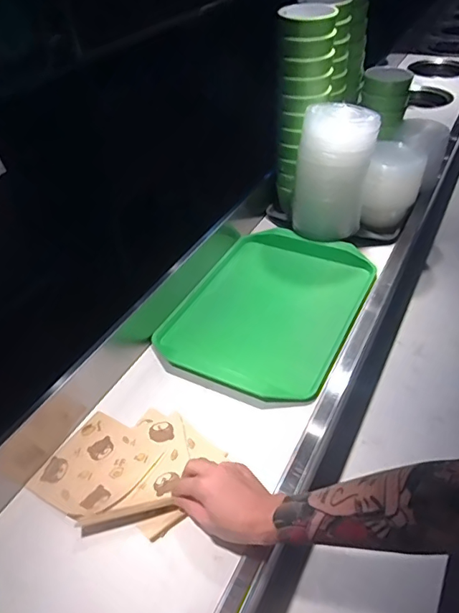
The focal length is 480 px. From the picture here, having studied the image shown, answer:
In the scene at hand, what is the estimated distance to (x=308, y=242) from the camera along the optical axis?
1008mm

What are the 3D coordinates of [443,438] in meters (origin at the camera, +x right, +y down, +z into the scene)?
(0.354, 0.218, 0.799)

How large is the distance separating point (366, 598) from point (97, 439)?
414 mm

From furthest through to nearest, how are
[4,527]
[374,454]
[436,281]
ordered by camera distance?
1. [436,281]
2. [374,454]
3. [4,527]

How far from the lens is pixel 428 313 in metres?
1.035

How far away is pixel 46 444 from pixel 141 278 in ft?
2.014

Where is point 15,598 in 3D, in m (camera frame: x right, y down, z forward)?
(-0.246, 0.336, 0.556)

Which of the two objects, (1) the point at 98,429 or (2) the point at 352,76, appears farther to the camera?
(2) the point at 352,76

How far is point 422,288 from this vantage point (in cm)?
109.5

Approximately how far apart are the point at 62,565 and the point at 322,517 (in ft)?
1.077

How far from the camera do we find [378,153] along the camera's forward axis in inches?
41.00

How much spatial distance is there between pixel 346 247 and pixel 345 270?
4.9 cm

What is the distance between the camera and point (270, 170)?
109.2 centimetres

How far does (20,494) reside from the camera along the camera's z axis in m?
0.650

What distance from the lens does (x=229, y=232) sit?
3.601 ft

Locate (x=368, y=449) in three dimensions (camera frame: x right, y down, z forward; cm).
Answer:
(22.7, 23.4, 78.9)

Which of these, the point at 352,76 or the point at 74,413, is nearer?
the point at 74,413

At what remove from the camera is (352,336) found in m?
0.839

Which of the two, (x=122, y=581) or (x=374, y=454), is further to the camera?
(x=374, y=454)

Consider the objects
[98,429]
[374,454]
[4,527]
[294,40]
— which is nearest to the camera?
[4,527]

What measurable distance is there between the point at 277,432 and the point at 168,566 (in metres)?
0.248

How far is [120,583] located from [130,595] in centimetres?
1.8

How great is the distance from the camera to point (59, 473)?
0.660 m
